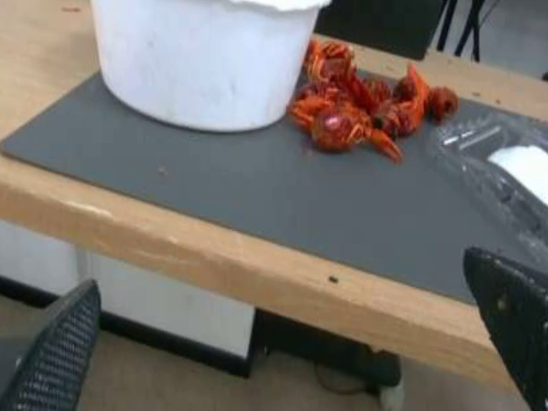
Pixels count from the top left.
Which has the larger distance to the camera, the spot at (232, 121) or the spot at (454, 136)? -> the spot at (454, 136)
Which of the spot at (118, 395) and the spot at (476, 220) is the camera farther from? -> the spot at (118, 395)
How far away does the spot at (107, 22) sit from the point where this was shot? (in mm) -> around 341 millimeters
